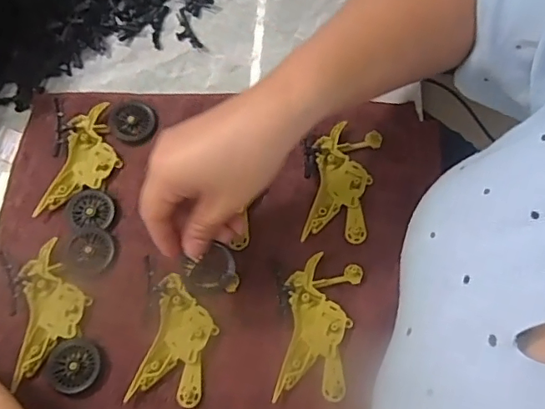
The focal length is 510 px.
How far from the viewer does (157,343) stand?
372mm

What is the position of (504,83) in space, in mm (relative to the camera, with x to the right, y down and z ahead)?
(169, -88, 363)

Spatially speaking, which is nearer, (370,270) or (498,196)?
(498,196)

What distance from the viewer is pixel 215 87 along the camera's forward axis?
0.47 metres

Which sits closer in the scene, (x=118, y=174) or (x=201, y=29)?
(x=118, y=174)

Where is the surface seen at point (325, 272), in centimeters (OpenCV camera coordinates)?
(4.0, 5.1, 38.3)

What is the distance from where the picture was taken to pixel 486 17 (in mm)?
336

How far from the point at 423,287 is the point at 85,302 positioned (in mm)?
246

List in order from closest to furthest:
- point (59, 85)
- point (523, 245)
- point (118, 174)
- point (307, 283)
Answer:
point (523, 245) → point (307, 283) → point (118, 174) → point (59, 85)

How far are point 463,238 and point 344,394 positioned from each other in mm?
144

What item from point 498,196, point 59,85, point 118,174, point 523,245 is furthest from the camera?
point 59,85

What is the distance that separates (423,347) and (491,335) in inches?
1.95

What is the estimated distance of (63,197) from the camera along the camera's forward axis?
419 mm

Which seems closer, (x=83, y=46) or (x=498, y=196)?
(x=498, y=196)

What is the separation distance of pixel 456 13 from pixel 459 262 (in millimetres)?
172

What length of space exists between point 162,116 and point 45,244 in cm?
14.1

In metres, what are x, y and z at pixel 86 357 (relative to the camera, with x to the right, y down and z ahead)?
(-0.132, 0.109, 0.373)

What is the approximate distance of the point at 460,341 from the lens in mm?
263

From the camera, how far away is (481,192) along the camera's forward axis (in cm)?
29.5

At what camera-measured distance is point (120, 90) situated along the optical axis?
46.5 cm

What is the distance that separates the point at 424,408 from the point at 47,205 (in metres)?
0.32

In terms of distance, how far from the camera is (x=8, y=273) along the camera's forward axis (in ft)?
1.28

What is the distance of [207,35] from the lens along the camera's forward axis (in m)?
0.49
